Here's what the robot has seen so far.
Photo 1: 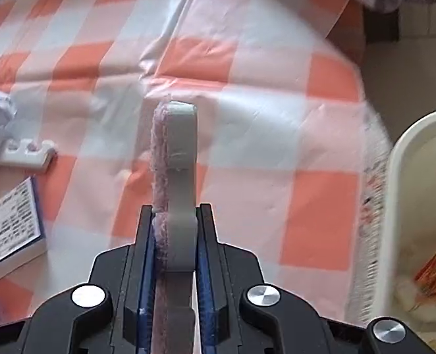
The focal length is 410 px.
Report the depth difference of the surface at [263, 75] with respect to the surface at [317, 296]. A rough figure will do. Seen from the camera, the surface at [263, 75] lies further off than the surface at [317, 296] by about 8 cm.
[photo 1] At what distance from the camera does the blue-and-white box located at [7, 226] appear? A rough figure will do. Relative to the camera, the blue-and-white box located at [7, 226] sits at a depth of 28 cm.
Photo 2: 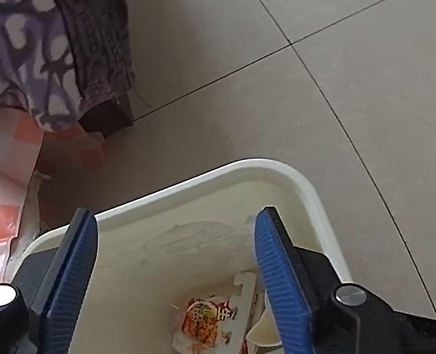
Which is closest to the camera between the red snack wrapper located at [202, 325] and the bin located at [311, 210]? Between the red snack wrapper located at [202, 325] and the bin located at [311, 210], the one closer to the camera is the bin.
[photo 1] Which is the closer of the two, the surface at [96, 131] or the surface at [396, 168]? For the surface at [96, 131] versus the surface at [396, 168], closer to the camera is the surface at [396, 168].
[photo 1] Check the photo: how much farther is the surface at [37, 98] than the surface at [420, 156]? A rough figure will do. The difference in camera distance, the surface at [37, 98] minus the surface at [420, 156], is 12 cm.
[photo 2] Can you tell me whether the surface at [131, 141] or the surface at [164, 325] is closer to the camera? Measured from the camera, the closer of the surface at [131, 141] and the surface at [164, 325] is the surface at [164, 325].
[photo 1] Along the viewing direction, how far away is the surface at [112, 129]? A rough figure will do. The depth of the surface at [112, 129] is 30 cm.
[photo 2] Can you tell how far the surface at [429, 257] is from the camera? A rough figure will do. The distance from the camera to the surface at [429, 257] comes out to 43 cm.
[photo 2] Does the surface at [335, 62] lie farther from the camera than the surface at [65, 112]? Yes.
